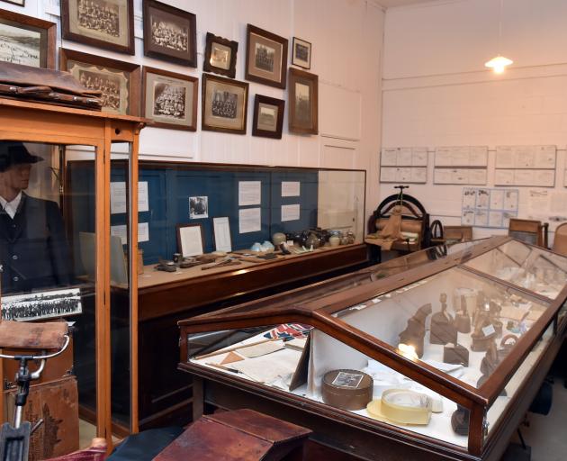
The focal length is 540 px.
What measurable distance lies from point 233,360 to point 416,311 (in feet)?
2.87

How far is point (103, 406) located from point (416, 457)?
5.60ft

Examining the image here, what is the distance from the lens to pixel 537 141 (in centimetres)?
689

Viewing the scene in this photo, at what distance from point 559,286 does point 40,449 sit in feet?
10.4

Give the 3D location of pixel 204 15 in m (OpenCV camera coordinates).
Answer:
(-0.70, -1.91, 4.78)

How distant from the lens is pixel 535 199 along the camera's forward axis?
6.94 m

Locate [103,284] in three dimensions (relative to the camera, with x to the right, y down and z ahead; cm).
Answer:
(-89, 27, 266)

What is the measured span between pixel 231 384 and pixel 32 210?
1291 millimetres

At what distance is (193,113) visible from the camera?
15.3 feet

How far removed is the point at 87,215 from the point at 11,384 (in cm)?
84

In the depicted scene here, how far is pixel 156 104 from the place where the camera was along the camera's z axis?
14.1 ft

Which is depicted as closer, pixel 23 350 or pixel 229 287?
pixel 23 350

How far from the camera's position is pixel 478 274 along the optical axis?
3158 mm

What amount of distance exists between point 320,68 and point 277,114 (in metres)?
1.12

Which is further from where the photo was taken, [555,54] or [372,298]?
[555,54]

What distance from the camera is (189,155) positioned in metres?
4.71

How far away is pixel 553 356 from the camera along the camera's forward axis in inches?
113

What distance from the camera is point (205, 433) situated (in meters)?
1.54

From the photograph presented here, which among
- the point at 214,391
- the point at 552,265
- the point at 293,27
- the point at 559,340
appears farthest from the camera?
the point at 293,27

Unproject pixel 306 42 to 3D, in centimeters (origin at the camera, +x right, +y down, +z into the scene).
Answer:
(26, -215, 614)

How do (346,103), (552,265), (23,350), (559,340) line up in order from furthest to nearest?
(346,103) → (552,265) → (559,340) → (23,350)

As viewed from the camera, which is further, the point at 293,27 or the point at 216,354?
the point at 293,27

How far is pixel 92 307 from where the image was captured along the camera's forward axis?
2656mm
